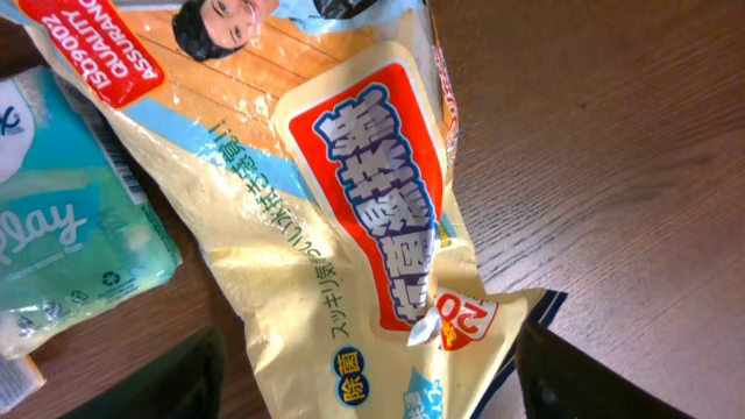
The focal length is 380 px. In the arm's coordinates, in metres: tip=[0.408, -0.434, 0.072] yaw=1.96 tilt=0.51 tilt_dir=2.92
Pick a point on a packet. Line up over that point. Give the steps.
Packet: at (283, 118)
Where the gripper would land: (334, 296)
Gap right in the picture ≈ -0.019 m
Gap up in the picture ≈ 0.061 m
Picture right, in the arm's axes = (cos(yaw), sin(yaw)) = (cos(1.96), sin(1.96)) = (-0.379, 0.925)
Picture up, in the arm's axes = (-sin(yaw), cos(yaw)) = (-0.925, -0.379)
Move = gap right × picture right + gap up × picture up = -0.019 × (-0.379, 0.925) + 0.061 × (-0.925, -0.379) = (-0.049, -0.041) m
Target = tip + move = (0.408, -0.434) + (-0.049, -0.041) = (0.359, -0.475) m
Distance to move = √((-0.049)² + (-0.041)²) = 0.064 m
Lined up before the move (within 0.02 m)? 0.064 ≥ 0.02, so no
